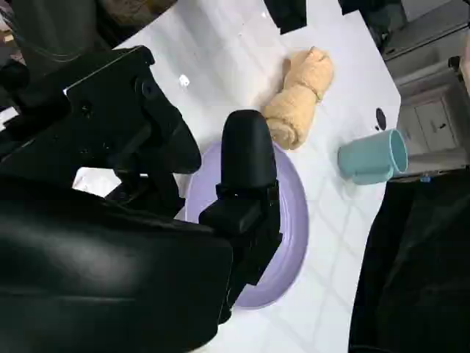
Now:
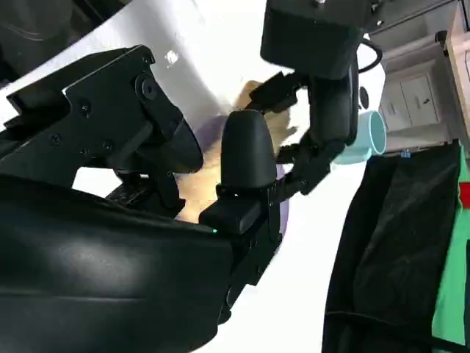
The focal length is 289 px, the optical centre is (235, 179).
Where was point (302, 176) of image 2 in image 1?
moved
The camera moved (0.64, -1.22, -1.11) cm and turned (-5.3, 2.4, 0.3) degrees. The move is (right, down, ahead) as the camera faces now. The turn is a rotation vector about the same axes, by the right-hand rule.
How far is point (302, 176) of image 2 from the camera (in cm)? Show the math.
Same point in image 1: it moved, so can't triangulate
Estimated depth ≈ 24.7 cm
